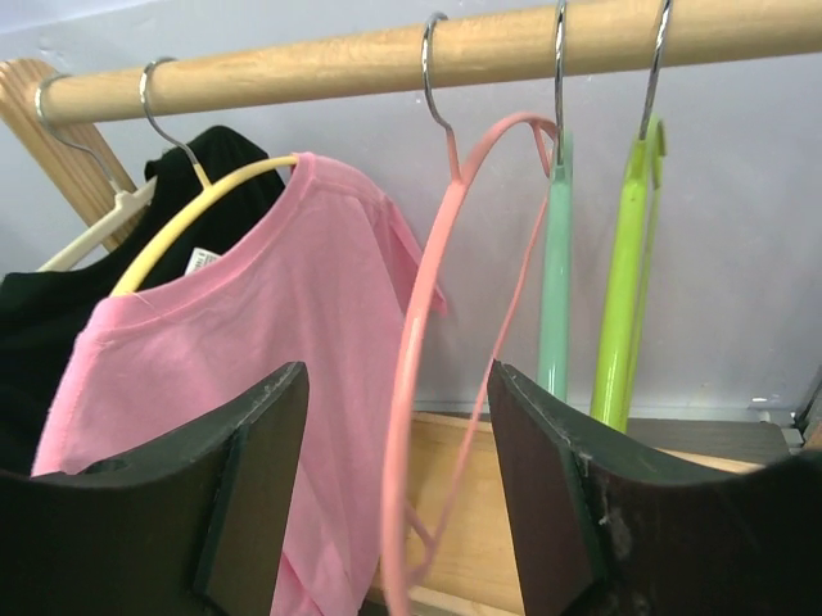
Would you be wrong to say the black shirt seen at column 46, row 307 is in neither the centre nor the left of the picture? Yes.
If the black shirt seen at column 46, row 307 must leave the photo by the nearest side, which way does it travel, left or right? Left.
